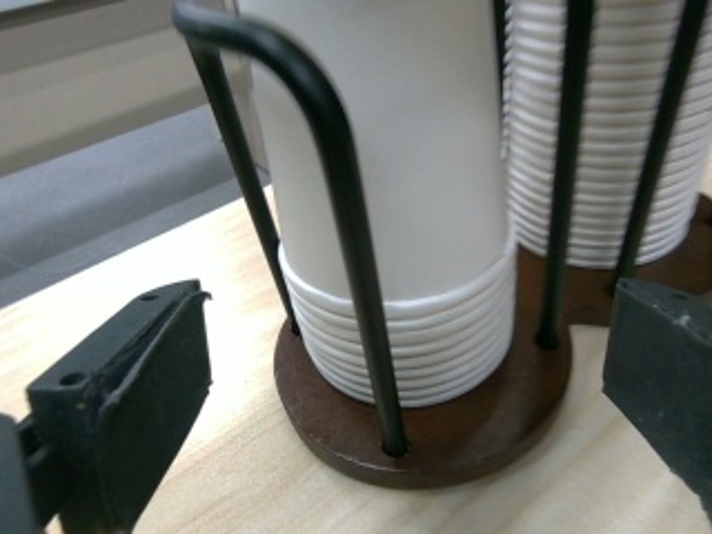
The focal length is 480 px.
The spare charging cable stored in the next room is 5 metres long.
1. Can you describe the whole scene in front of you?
I see a holder with a dark brown base and black rods standing on a light wooden surface, with white cups stacked in it. Parts of my dark gripper show at the left and right edges, and there is a blurry grey area in the background.
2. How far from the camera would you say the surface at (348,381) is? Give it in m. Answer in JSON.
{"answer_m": 0.151}
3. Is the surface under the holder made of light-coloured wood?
Yes, it has a light wood look with visible grain.
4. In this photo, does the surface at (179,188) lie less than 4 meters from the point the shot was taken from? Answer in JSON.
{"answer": true}
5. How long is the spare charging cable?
5 metres
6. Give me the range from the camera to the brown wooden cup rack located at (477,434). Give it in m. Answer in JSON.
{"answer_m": 0.140}
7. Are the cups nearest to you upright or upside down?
Upside down
